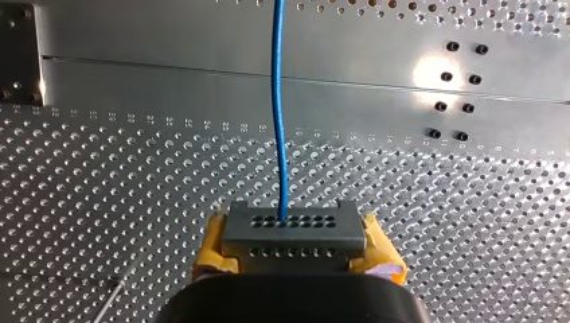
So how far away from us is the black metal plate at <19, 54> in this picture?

roughly 408 mm

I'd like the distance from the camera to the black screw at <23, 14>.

roughly 396 mm

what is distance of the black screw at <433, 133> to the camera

roughly 438 mm

